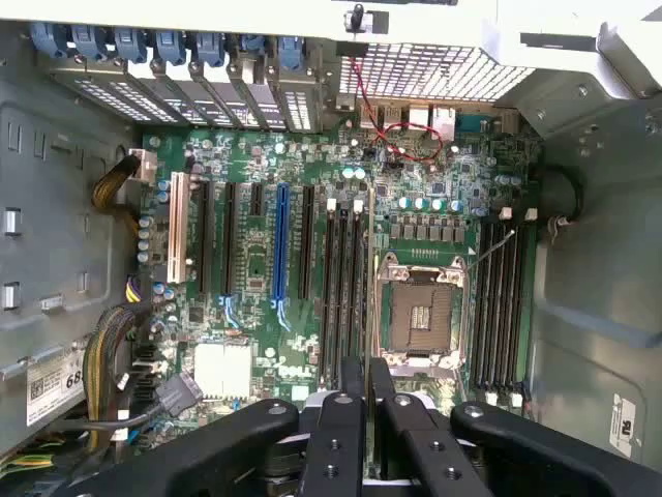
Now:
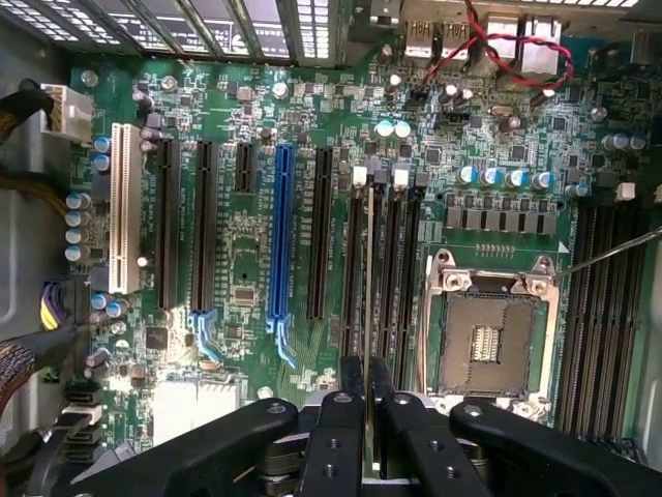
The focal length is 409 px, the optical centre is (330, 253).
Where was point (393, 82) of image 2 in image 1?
[353, 144]
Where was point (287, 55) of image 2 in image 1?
[283, 126]
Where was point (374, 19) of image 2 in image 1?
[338, 107]
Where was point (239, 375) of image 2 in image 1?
[252, 339]
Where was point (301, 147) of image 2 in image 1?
[294, 185]
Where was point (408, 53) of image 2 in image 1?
[361, 125]
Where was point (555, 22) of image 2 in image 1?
[451, 109]
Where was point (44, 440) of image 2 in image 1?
[120, 386]
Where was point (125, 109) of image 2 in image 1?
[177, 161]
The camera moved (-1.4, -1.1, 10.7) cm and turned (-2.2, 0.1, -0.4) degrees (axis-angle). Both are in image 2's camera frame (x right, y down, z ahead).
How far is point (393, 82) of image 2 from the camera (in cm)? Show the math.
In image 1: (353, 144)
Lens distortion: small
Without the rotation = (353, 144) rotated by (2.2, -0.1, 0.4) degrees = (353, 127)
Parallax in y = 127 - 82 = 45 px
Pixels from centre = 127 - 253 = -126 px
Depth = (focal length * move down - pixels from centre * move ahead) / parallax = (409 * (-1.1) - (-126) * 10.7) / 45 = (-449.9 - (-1348.2)) / 45 = 898.3 / 45 = 20.0 cm
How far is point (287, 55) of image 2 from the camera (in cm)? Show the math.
In image 1: (283, 126)
Lens distortion: small
Without the rotation = (283, 126) rotated by (2.2, -0.1, 0.4) degrees = (283, 108)
Parallax in y = 108 - 55 = 53 px
Pixels from centre = 108 - 253 = -145 px
Depth = (focal length * move down - pixels from centre * move ahead) / parallax = (409 * (-1.1) - (-145) * 10.7) / 53 = (-449.9 - (-1551.5)) / 53 = 1101.6 / 53 = 20.8 cm
